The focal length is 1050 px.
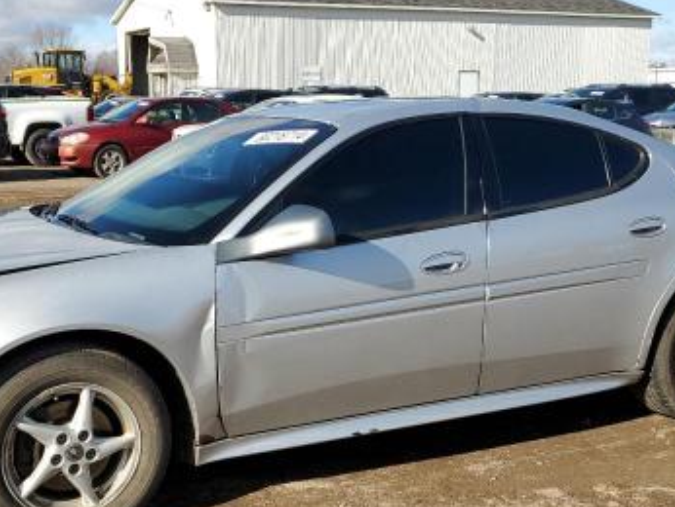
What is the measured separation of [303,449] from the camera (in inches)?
181

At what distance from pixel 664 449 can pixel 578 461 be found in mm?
448

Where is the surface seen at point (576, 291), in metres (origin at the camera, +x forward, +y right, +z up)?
(4.48, 1.00, -0.16)

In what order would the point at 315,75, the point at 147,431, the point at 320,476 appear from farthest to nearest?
1. the point at 315,75
2. the point at 320,476
3. the point at 147,431

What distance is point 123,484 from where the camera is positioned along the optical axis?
3.61 m

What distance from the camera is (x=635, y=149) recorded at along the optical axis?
4.91 m

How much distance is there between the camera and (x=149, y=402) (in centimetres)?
360

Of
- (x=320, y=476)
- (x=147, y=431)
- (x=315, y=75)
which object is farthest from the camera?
(x=315, y=75)

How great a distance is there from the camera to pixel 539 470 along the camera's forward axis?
4.40 meters

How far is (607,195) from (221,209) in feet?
5.81

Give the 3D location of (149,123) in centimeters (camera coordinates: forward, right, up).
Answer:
(1837, -330, 226)

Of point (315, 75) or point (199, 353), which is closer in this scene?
point (199, 353)

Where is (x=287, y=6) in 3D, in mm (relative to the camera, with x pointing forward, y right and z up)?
(38670, -1837, 8883)

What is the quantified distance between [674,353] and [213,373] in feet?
7.56

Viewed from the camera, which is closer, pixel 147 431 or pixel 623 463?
pixel 147 431

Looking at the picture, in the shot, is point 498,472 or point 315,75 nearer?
point 498,472

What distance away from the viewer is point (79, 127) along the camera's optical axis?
18.0 metres

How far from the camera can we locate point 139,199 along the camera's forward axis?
173 inches

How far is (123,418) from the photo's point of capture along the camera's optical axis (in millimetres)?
3605

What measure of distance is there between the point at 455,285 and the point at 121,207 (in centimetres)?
142

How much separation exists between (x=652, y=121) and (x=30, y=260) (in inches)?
768

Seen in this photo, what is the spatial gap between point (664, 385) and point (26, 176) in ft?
51.6

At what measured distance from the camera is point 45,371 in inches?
135
